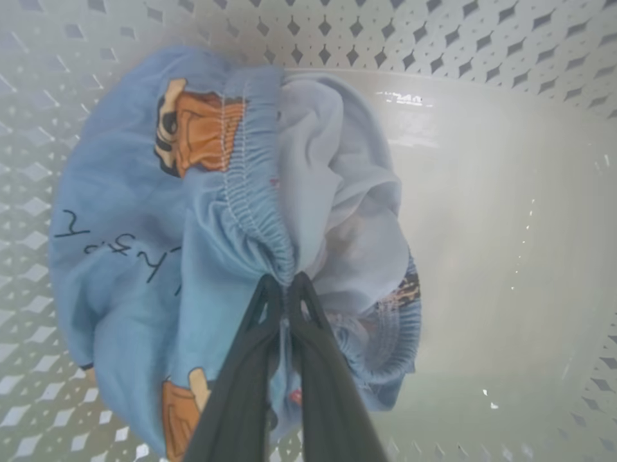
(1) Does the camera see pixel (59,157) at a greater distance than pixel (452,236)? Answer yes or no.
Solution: No.
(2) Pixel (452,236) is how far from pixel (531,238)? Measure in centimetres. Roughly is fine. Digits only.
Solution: 4
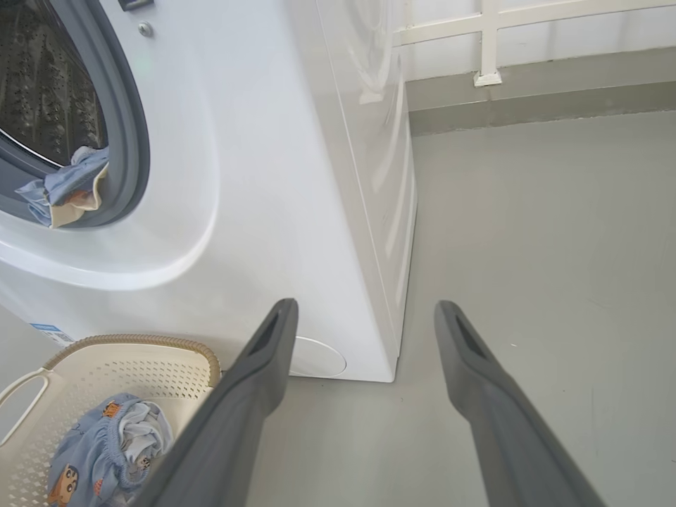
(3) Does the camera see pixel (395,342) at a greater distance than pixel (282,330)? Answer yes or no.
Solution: Yes.
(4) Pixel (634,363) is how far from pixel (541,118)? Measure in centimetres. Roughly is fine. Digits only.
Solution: 62
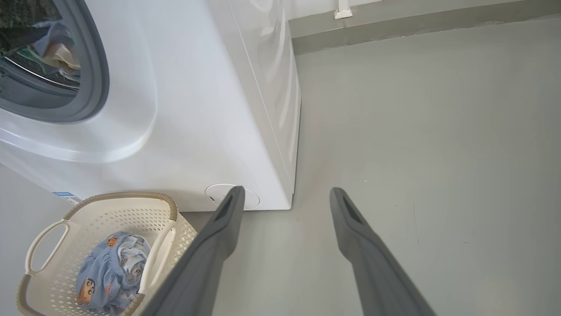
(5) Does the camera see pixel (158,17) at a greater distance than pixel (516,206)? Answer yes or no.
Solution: No.
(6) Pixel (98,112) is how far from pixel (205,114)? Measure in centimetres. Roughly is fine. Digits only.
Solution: 18
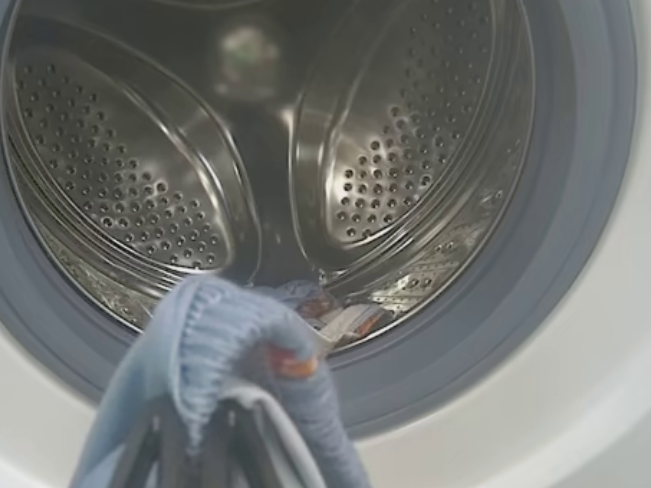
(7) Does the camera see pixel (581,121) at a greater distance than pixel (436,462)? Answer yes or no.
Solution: No.
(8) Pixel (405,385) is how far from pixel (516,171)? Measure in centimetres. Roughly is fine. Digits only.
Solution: 13
